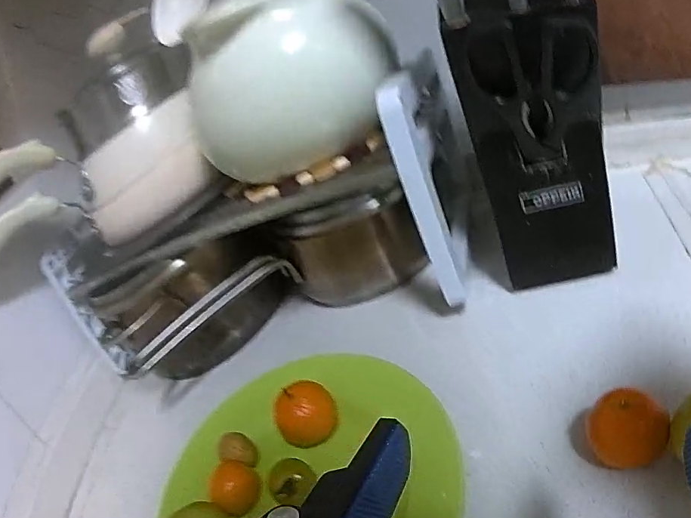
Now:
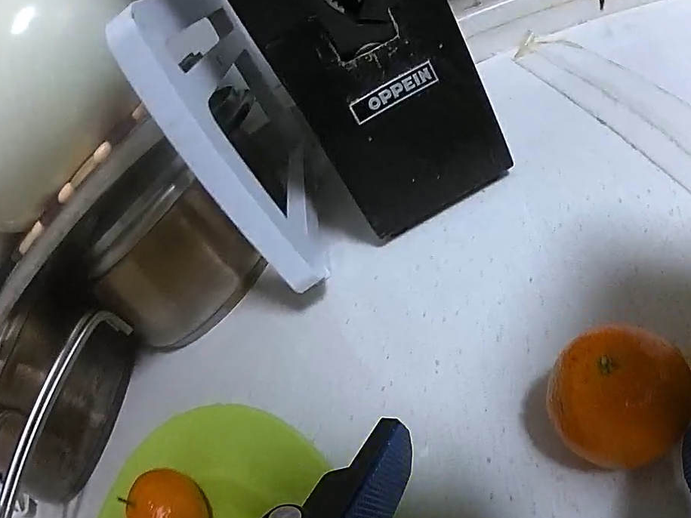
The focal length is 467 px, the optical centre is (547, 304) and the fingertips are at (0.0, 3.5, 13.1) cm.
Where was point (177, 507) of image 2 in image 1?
[320, 407]
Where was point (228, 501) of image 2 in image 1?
[351, 419]
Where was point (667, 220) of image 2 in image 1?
out of view
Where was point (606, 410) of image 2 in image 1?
[617, 431]
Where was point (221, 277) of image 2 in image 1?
[384, 272]
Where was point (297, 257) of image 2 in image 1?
[458, 283]
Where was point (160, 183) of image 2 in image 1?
[368, 195]
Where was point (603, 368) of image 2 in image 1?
[620, 406]
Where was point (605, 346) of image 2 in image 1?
[626, 396]
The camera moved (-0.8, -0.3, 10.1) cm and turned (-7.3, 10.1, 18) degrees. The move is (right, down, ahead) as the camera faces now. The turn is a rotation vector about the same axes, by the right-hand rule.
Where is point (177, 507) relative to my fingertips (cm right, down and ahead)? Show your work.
Match in image 1: (320, 407)
Lens distortion: too large to triangulate
Depth by eye ~ 12.8 cm
Right of the camera ~ -14.7 cm
Down from the camera ~ 8.0 cm
From the fingertips = (right, down, depth) - fingertips = (-14.7, 8.0, 12.8) - (0.0, 3.5, 13.1) = (-14.7, 4.5, -0.3) cm
Is that point where the fingertips would close? no
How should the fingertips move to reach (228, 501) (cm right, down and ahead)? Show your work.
Match in image 1: (351, 419)
Lens distortion: too large to triangulate
Depth by eye ~ 14.7 cm
Right of the camera ~ -13.2 cm
Down from the camera ~ 8.2 cm
From the fingertips = (right, down, depth) - fingertips = (-13.2, 8.2, 14.7) - (0.0, 3.5, 13.1) = (-13.2, 4.7, 1.6) cm
Is that point where the fingertips would close? no
